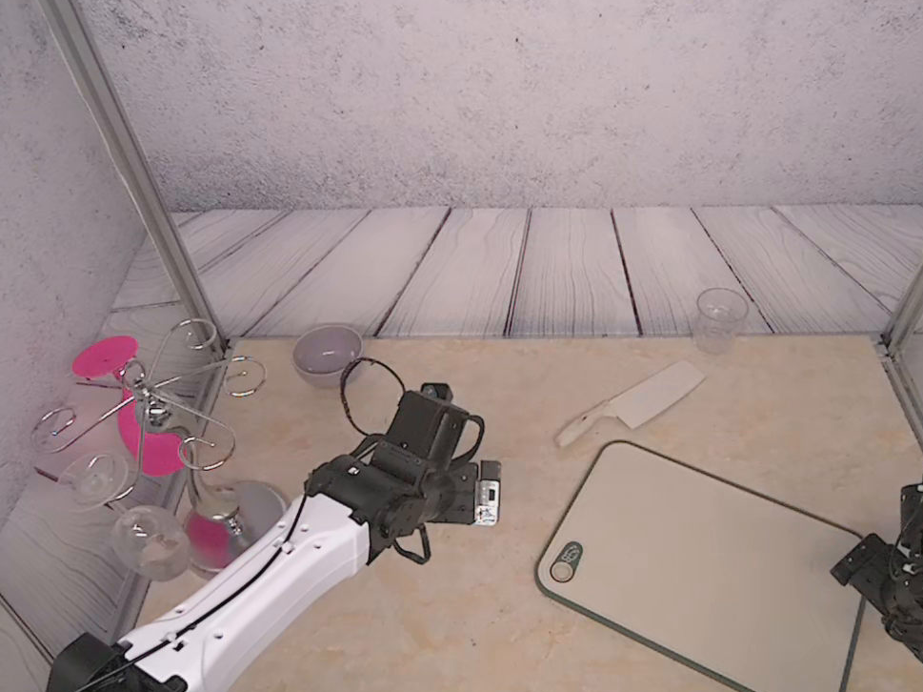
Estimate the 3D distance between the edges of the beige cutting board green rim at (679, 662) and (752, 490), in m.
0.28
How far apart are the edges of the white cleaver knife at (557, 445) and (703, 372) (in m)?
0.29
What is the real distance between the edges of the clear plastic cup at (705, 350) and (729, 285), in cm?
11.4
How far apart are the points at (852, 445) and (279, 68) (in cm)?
97.3
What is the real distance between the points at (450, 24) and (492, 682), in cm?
80.7
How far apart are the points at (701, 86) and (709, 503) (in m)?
0.57
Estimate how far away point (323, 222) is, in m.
1.10
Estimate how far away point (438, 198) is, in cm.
106.9
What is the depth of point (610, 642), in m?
0.90
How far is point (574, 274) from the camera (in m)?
1.17
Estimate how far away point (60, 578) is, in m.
0.86
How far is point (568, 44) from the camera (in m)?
0.91
